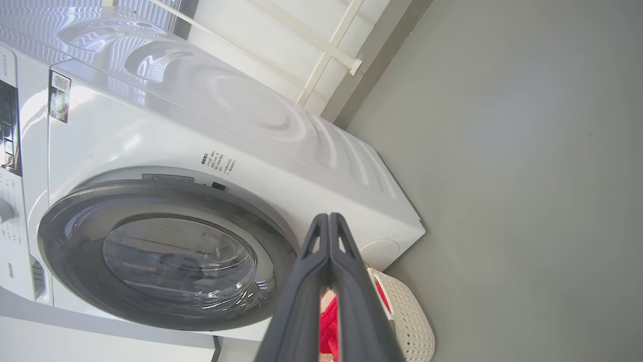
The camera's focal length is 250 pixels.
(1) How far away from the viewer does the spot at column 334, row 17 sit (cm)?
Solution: Around 97.4 cm
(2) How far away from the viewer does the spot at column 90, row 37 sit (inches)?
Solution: Around 15.0 in
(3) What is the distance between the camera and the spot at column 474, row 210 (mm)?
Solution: Around 456 mm
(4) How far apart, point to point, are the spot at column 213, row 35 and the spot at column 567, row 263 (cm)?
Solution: Around 117.3 cm
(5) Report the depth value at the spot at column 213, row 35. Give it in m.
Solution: Around 0.937 m
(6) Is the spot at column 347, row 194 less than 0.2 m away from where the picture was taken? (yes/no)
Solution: No
